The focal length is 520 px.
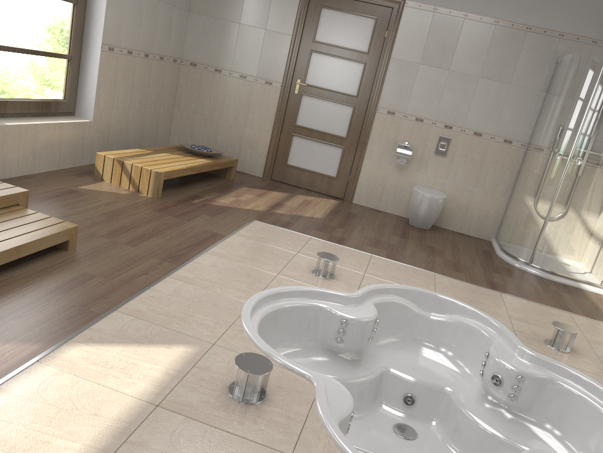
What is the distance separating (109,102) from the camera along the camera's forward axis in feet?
15.8

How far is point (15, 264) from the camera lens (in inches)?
102

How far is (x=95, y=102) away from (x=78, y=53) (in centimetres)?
42

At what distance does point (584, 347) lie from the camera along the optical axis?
10.8 ft

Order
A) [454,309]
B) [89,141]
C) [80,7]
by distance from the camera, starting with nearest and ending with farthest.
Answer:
[454,309]
[80,7]
[89,141]

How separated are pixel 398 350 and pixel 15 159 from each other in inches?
122

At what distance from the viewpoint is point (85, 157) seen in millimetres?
4701

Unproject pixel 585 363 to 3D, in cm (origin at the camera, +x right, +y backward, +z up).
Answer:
(165, -304, -79)

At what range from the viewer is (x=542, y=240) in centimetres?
463

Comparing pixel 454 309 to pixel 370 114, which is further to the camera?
pixel 370 114

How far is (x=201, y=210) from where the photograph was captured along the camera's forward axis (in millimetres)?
4191

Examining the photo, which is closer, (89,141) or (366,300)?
(366,300)

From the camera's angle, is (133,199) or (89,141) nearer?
(133,199)

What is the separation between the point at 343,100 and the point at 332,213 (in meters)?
1.33

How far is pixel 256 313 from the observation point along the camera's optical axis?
110 inches

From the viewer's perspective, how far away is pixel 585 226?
4470mm

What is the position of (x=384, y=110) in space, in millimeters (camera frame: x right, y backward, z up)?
(871, -5497, 1224)

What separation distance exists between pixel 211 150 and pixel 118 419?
4.02 meters

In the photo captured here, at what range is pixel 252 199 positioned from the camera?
16.2 ft

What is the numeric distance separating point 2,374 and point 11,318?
0.39m

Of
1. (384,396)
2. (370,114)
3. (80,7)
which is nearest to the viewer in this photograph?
(384,396)

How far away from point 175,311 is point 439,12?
416 cm

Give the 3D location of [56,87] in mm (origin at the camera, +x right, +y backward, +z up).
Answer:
(-2049, -4363, 1159)
